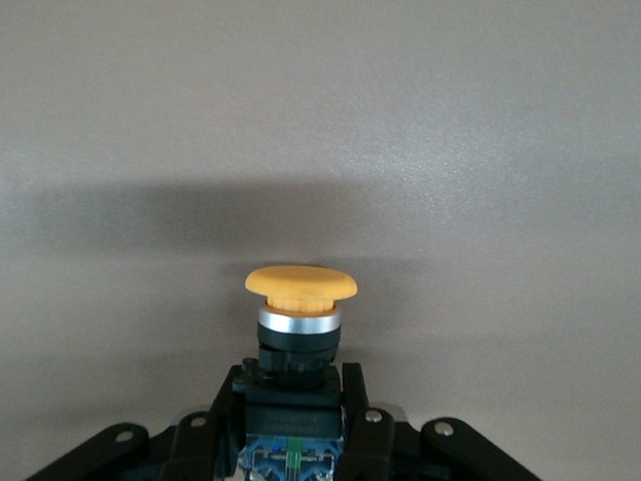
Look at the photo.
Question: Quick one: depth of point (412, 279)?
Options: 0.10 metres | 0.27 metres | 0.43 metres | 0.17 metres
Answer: 0.17 metres

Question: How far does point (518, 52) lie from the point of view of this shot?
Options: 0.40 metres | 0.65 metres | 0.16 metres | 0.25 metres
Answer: 0.16 metres

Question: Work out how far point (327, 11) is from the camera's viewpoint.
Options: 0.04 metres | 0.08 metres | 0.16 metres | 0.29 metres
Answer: 0.16 metres

